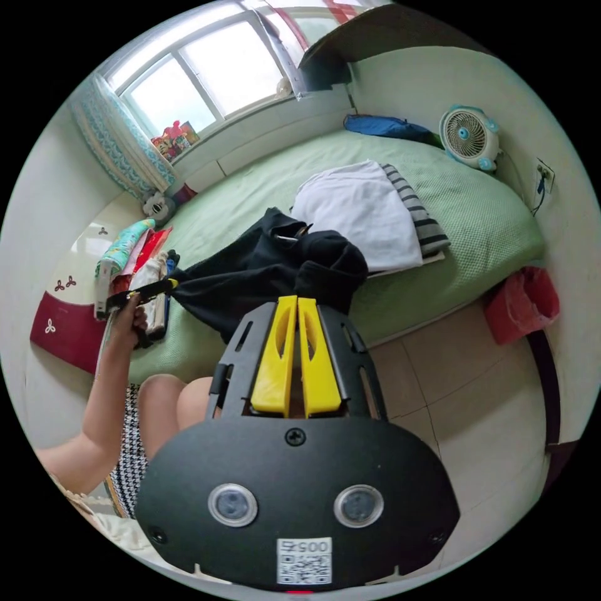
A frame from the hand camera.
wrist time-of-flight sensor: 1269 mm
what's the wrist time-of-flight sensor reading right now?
the wrist time-of-flight sensor reads 1269 mm.
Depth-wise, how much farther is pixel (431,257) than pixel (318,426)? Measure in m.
Roughly 0.234 meters
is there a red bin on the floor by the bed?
yes, on the right side
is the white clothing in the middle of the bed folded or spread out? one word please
folded
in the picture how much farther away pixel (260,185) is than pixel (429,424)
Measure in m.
Roughly 0.289 meters
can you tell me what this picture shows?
a fisheye view from a gripper with yellow fingers, looking at a bed with a green cover that has clothes and a fan on it, in a room with a window.
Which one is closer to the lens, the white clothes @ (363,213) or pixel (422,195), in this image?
The white clothes @ (363,213)
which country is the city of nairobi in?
nairobi is in kenya.
